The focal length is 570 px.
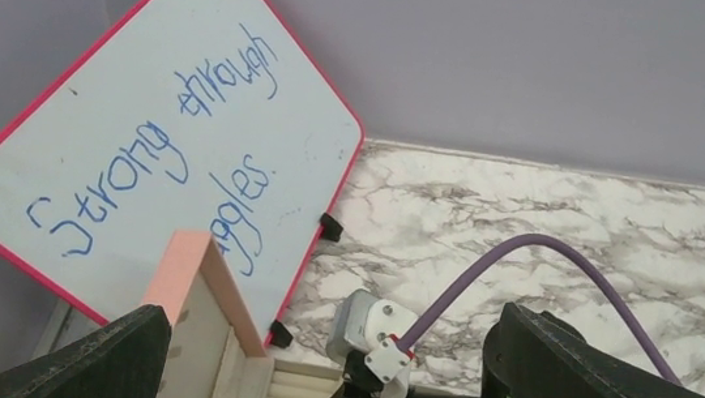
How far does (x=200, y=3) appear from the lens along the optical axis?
0.601m

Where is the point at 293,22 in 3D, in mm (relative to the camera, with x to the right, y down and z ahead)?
(-73, -214, 711)

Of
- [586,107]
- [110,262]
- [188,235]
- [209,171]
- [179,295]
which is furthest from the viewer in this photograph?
[586,107]

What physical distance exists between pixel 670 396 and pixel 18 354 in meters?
0.626

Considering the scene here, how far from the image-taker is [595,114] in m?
0.766

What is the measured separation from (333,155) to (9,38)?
0.355 meters

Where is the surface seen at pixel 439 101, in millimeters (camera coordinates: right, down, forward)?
(117, -131, 774)

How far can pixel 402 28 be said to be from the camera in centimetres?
70.3

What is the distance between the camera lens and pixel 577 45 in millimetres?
697

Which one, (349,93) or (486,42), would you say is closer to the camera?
(486,42)

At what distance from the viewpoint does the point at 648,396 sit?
82 mm

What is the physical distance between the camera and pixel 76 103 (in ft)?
1.543

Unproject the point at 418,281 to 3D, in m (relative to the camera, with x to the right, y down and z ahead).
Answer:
(0.078, 0.098, 0.665)

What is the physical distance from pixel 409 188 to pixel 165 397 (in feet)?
1.590

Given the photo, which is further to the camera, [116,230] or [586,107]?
[586,107]

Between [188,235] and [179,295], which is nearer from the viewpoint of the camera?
[179,295]

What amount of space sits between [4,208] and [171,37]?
237 millimetres

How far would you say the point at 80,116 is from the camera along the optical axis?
1.544 ft

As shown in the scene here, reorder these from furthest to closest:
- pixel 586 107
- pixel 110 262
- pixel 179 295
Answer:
pixel 586 107 → pixel 110 262 → pixel 179 295

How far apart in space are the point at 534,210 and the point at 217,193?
430 millimetres

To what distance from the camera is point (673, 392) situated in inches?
3.34

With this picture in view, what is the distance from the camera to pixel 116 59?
1.669 feet

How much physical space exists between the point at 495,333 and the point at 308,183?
389 mm
